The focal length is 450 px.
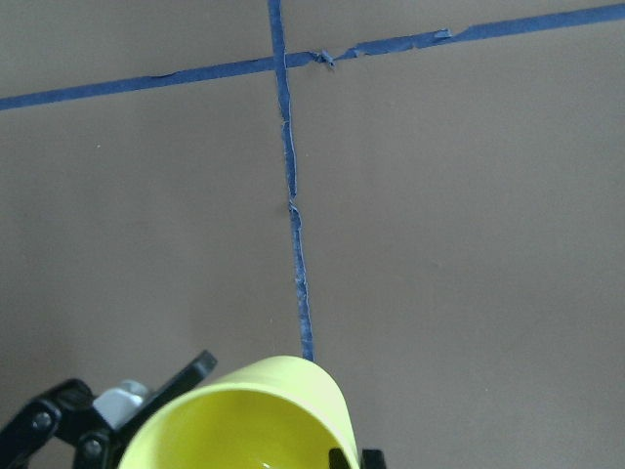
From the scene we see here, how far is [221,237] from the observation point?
0.38m

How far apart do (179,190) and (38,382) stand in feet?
0.79

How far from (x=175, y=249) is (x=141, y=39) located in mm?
172

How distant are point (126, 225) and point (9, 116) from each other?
0.14m

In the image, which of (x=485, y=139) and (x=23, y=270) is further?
(x=23, y=270)

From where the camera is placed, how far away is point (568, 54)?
1.016 feet

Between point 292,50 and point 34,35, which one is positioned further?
point 34,35

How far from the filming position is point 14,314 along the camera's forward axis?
423mm

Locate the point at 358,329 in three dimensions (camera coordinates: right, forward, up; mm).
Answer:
(37, 366, -78)

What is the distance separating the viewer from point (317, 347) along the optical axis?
1.229 ft

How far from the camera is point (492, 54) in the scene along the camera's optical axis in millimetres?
318

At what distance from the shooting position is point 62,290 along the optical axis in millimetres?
410

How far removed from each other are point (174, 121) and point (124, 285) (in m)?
0.15

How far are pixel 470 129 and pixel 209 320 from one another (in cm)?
26.0

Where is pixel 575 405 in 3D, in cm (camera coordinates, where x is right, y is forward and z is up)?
(20.0, 34.3, -13.1)

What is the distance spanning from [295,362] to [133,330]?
0.24 meters

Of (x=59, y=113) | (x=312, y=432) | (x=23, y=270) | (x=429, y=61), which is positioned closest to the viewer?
(x=312, y=432)

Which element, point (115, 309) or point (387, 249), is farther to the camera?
point (115, 309)

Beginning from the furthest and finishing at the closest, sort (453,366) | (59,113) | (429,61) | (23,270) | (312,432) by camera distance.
(23,270), (59,113), (453,366), (429,61), (312,432)

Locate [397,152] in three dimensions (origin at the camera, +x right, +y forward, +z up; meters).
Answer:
(0.063, 0.340, 0.060)

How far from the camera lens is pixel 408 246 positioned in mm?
349

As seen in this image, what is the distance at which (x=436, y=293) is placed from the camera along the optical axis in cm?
35.0

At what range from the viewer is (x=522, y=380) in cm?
34.8
